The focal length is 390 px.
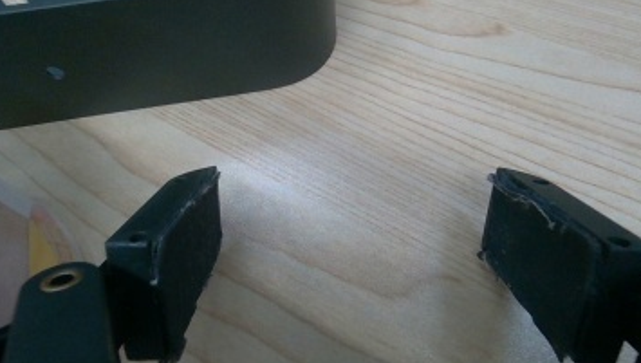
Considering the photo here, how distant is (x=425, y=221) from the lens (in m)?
0.109

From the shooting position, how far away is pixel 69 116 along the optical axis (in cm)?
12.5

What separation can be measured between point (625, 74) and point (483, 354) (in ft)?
0.352

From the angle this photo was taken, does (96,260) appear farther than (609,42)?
No

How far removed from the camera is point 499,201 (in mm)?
84

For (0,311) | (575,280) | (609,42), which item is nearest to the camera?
(575,280)

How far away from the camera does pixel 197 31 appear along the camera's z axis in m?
0.105

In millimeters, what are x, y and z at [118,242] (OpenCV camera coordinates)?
(-31, 9, 60)

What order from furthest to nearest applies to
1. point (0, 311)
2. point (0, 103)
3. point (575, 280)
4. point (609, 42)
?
point (609, 42)
point (0, 103)
point (0, 311)
point (575, 280)

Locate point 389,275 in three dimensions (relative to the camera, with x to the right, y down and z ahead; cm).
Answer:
(1.8, 2.4, 10.2)

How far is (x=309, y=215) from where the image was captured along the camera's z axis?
110mm

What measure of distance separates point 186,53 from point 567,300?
106mm

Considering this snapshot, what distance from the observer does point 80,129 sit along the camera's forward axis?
0.412 ft

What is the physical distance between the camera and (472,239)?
106mm

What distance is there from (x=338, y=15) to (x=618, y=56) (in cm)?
9.9

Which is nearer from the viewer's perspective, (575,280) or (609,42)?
(575,280)

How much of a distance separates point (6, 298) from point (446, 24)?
0.158 meters

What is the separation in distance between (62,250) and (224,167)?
0.153ft

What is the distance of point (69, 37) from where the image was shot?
0.099 m

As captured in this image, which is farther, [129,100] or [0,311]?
[129,100]

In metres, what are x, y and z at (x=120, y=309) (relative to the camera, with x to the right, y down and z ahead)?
(-0.032, 0.020, 0.062)

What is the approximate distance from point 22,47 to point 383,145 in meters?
0.103

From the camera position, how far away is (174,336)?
6.6 cm
